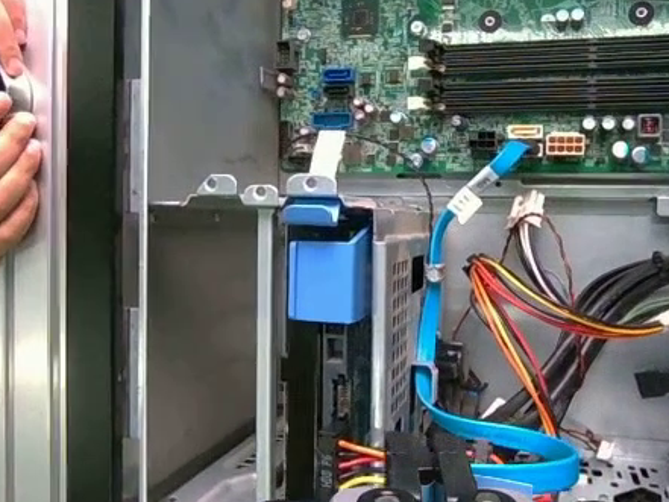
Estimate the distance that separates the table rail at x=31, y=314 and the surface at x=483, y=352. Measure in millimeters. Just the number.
316
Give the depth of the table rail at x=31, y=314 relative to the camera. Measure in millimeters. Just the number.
442
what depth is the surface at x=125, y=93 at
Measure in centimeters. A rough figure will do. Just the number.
20
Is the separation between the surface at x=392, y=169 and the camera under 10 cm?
No
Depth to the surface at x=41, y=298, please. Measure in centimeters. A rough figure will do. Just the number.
44
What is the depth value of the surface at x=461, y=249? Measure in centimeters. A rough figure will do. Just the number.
33
